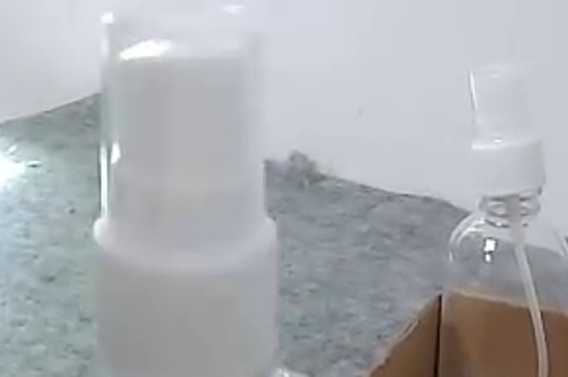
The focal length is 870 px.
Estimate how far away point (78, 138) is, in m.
0.663
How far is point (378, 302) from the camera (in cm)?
43.6
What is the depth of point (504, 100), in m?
0.479
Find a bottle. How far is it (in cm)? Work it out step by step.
Position in the image: (506, 255)
Edges: (446, 266), (564, 278)
Span in pixels = sqrt((564 - 446)^2 + (278 - 266)^2) = 119 px
True span ≈ 4.1 cm
Depth = focal length * true span / span in pixels = 870 * 4.1 / 119 = 30.0 cm
